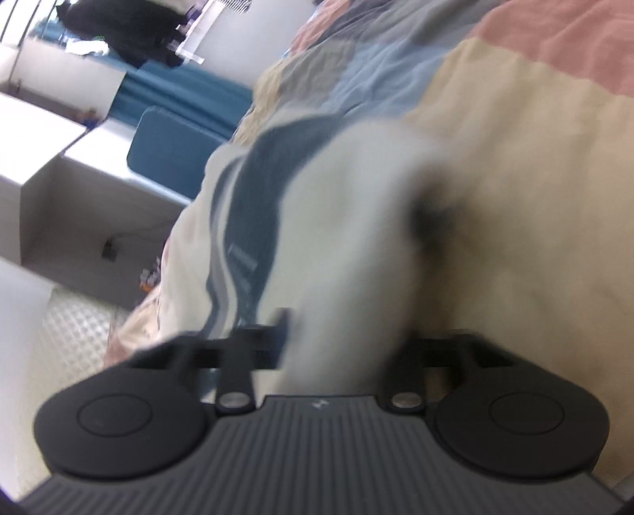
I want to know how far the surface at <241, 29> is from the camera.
64.3 in

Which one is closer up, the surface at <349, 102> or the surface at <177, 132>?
The surface at <349, 102>

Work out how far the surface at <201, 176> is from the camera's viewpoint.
53.2 in

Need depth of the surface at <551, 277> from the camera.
3.5 in

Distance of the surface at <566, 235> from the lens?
3.5 in

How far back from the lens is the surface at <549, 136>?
4.0 in

